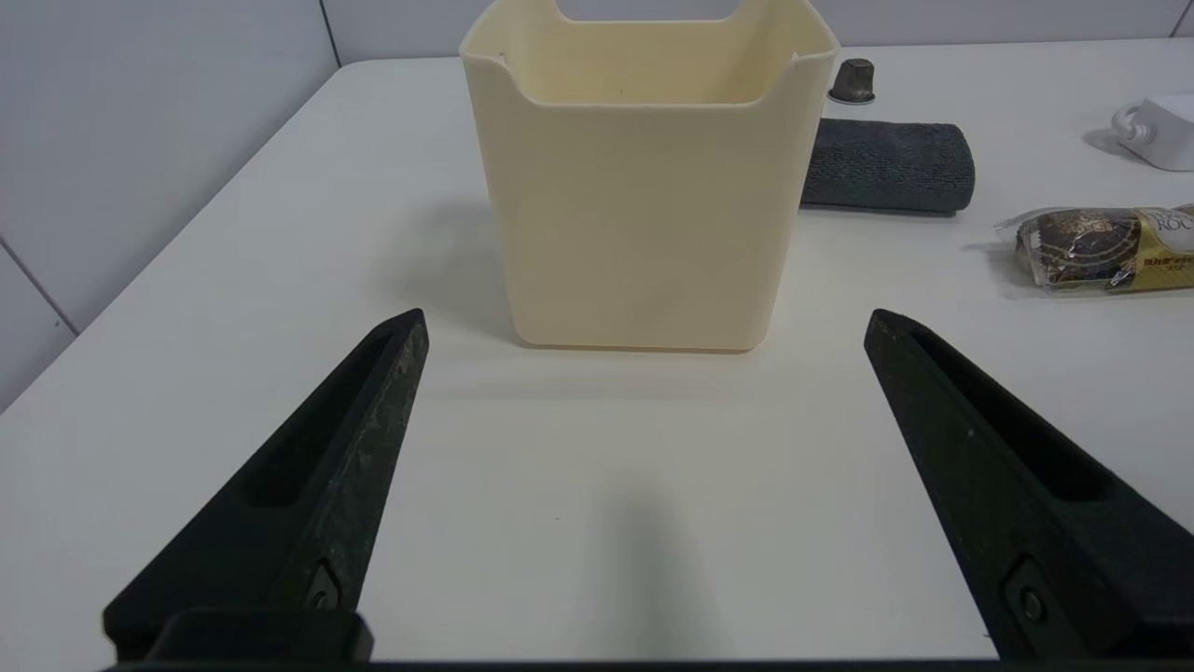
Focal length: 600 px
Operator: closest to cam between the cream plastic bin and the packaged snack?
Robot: The cream plastic bin is nearer the lens.
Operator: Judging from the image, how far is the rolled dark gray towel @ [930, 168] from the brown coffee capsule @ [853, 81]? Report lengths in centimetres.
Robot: About 17.2 cm.
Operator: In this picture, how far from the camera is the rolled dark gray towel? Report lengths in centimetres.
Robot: Looks like 32.6 cm.
